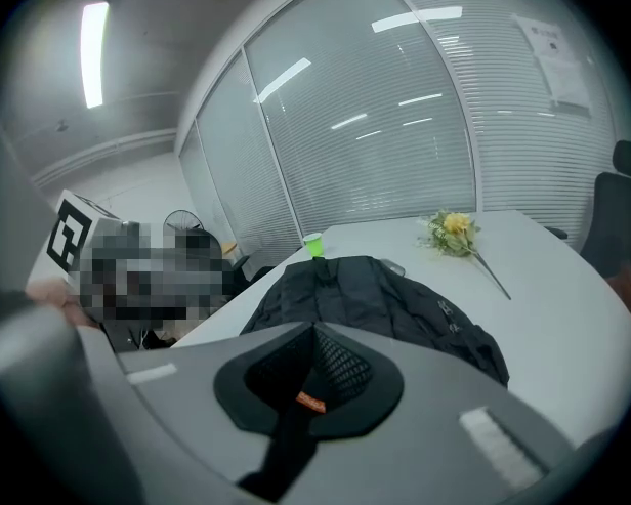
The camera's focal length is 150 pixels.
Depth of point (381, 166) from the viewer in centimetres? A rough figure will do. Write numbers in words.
Sixty-eight centimetres

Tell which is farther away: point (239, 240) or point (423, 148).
Point (239, 240)

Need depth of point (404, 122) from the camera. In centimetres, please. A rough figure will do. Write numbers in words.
Fifty-two centimetres

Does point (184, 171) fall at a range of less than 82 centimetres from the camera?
No

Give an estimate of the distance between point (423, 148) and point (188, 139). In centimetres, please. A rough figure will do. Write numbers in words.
Two hundred sixty-seven centimetres

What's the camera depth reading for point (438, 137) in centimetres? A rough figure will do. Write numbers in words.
Forty-eight centimetres

